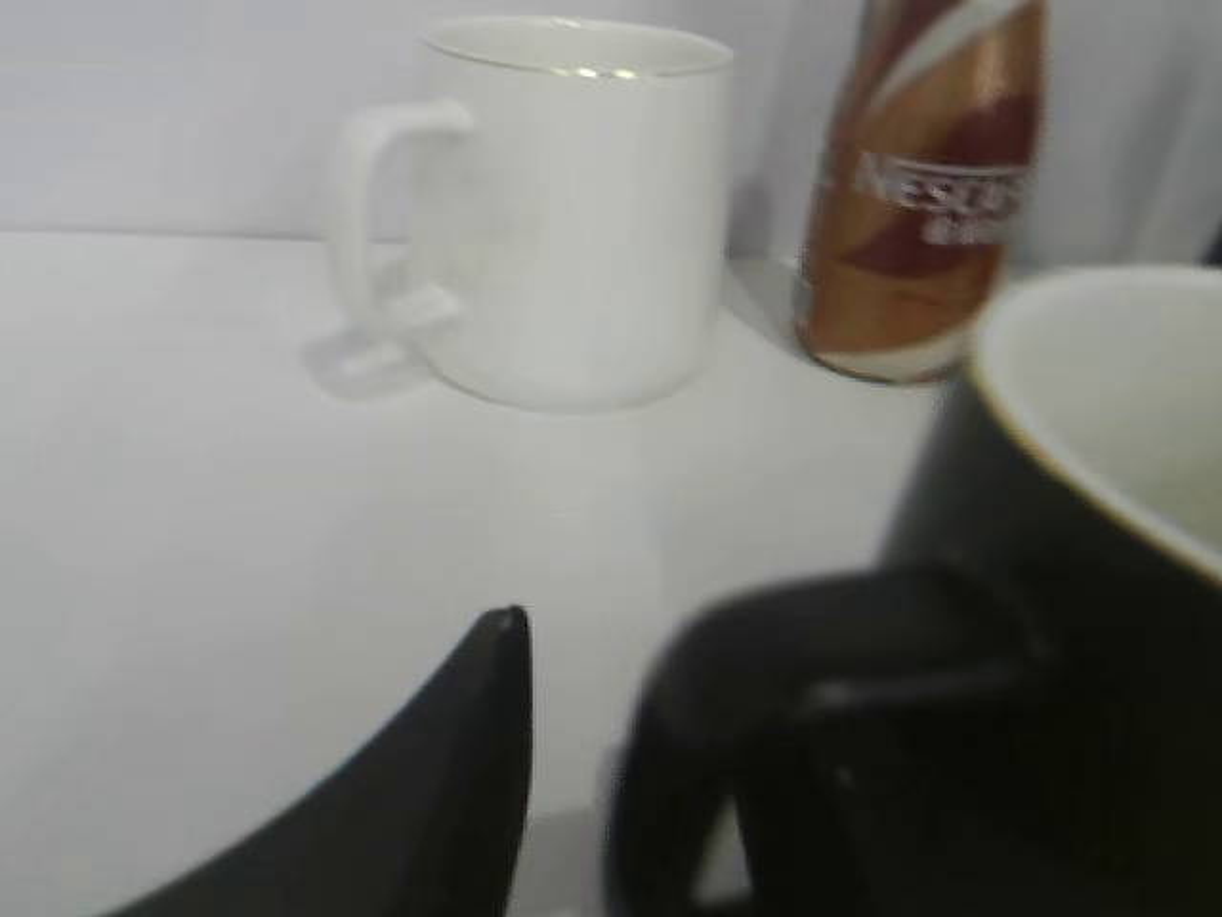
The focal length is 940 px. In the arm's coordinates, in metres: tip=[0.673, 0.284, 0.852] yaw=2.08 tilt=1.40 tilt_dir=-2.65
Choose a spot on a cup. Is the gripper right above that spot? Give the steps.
Cup: pixel (569, 138)
Going straight down, the gripper lands at: (609, 860)
Error right in the image ≈ -0.016 m
Error up in the image ≈ 0.134 m
Image right, in the arm's axes = (cos(yaw), sin(yaw)) = (cos(2.08), sin(2.08)) = (-0.487, 0.873)
Image up, in the arm's axes = (-sin(yaw), cos(yaw)) = (-0.873, -0.487)
Move = error right × image right + error up × image up = -0.016 × (-0.487, 0.873) + 0.134 × (-0.873, -0.487) = (-0.109, -0.079) m
New position = tip + move = (0.673, 0.284) + (-0.109, -0.079) = (0.564, 0.205) m
Length of the move = √((-0.109)² + (-0.079)²) = 0.135 m
Lined up (within 0.02 m)? 0.135 ≥ 0.02, so no
